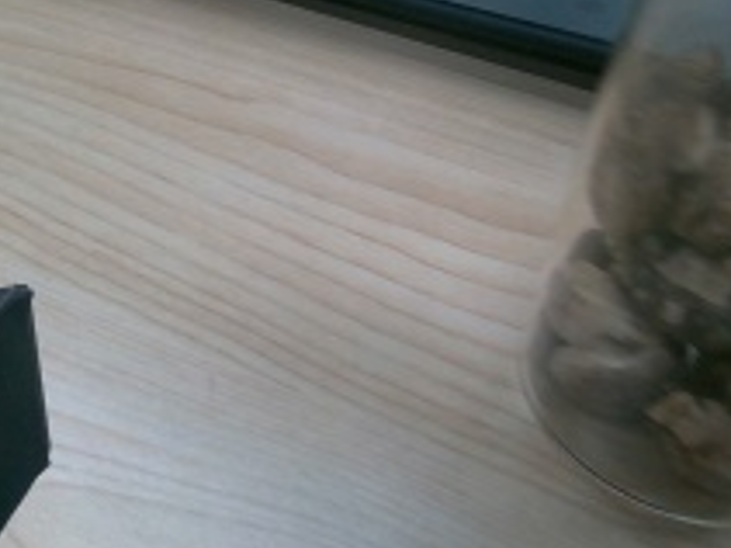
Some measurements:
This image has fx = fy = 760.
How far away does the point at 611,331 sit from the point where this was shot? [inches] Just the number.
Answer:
5.0
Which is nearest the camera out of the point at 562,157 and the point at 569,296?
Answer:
point at 569,296
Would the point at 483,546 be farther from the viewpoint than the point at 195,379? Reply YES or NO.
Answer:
NO
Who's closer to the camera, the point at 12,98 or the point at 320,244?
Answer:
point at 320,244
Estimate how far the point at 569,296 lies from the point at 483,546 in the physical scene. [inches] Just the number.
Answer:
1.8
